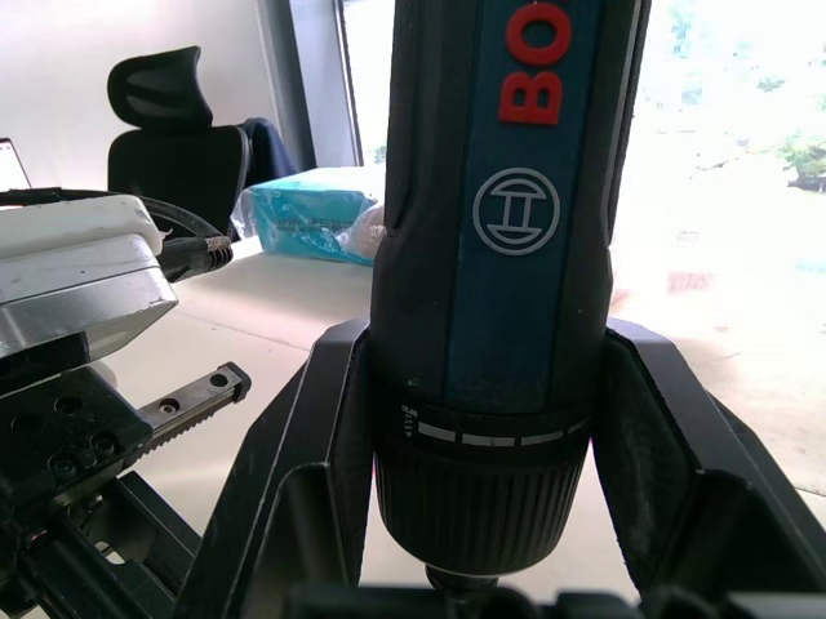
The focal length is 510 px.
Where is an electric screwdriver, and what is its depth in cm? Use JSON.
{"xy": [511, 90], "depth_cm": 6.3}
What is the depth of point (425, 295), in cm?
7.1
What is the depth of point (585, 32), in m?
0.061
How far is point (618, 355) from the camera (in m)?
0.076
